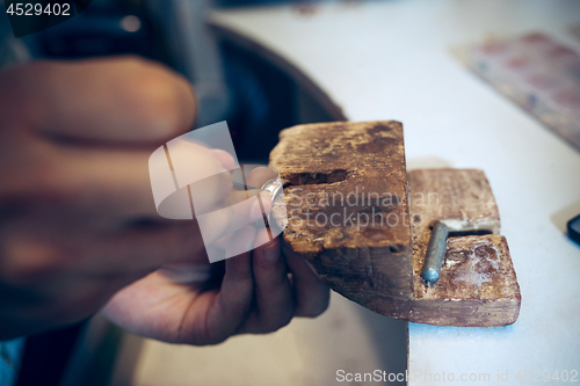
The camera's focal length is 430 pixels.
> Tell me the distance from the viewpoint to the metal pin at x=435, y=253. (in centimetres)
Its depth is about 18.3 centimetres.
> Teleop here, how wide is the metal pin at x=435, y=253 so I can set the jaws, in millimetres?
About 7 millimetres.
